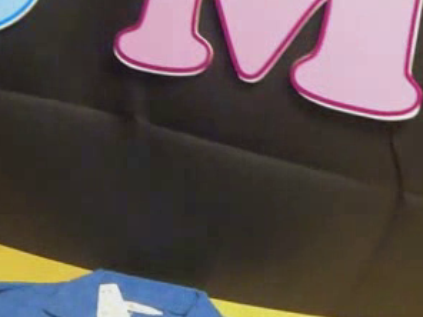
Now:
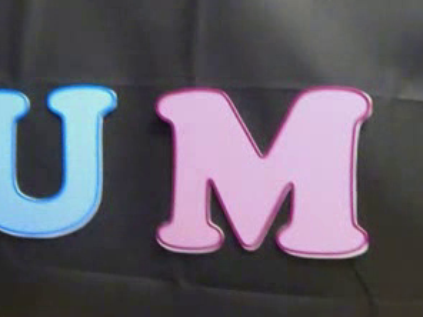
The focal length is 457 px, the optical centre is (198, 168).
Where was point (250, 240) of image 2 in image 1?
[252, 68]
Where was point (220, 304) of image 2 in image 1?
[191, 162]
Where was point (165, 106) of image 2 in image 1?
out of view
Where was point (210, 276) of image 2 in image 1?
[183, 116]
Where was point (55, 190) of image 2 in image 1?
out of view
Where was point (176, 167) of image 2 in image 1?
out of view
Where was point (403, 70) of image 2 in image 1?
out of view
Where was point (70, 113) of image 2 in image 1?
out of view
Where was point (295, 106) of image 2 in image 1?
out of view
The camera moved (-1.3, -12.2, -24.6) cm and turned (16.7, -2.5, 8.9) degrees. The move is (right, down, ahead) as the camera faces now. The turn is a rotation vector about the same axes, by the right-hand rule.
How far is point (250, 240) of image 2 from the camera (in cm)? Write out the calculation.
In image 1: (252, 68)
Lens distortion: too large to triangulate
Estimated depth ~ 76.1 cm
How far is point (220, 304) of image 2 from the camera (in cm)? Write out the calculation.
In image 1: (191, 162)
Lens distortion: too large to triangulate
Estimated depth ~ 77.7 cm
